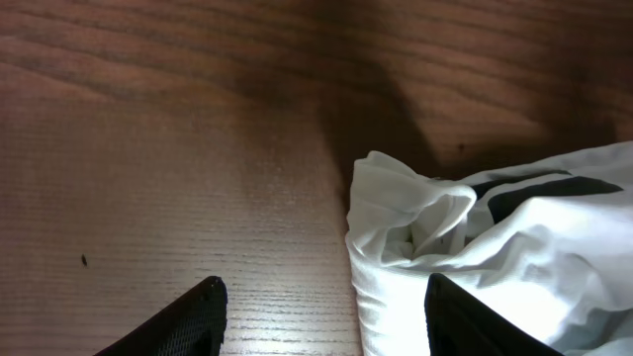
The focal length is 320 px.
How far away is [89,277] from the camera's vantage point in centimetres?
18.0

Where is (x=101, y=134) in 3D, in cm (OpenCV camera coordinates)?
(-12.2, -2.5, 17.8)

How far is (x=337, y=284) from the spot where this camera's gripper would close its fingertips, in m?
0.111

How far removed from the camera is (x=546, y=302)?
14.7 cm

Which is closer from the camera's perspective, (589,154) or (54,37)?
(54,37)

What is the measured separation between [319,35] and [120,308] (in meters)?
0.198

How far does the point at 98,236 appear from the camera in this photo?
18.0cm

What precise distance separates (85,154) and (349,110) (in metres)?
0.153

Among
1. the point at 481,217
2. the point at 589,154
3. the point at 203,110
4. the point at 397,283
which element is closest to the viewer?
the point at 397,283

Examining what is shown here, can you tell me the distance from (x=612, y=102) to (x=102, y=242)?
34.5cm

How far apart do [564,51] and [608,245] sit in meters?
0.138

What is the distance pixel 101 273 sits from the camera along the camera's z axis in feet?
0.593

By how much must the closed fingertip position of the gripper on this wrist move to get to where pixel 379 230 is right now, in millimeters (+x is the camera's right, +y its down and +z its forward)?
(28, -10, 49)

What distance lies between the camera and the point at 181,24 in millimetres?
181

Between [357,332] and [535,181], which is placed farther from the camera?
[357,332]

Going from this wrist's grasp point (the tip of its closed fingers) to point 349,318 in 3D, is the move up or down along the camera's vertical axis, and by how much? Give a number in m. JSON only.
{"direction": "down", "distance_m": 0.055}

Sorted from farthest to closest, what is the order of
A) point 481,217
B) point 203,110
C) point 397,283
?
point 203,110
point 481,217
point 397,283

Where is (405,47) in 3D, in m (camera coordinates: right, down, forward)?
(0.054, -0.082, 0.201)

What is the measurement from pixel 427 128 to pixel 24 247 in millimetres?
244

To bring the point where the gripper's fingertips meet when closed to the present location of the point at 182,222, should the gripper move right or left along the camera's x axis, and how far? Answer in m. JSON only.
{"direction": "left", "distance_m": 0.079}

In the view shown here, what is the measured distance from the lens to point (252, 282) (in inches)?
7.61

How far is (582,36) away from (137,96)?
29.0cm

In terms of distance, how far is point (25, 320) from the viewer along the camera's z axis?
17.7 cm

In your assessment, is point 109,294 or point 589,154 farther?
point 589,154

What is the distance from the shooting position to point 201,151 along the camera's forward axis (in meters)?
0.186

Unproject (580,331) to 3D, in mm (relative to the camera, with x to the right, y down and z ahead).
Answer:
(127, 75, 155)

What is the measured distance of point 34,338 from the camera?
17.8cm
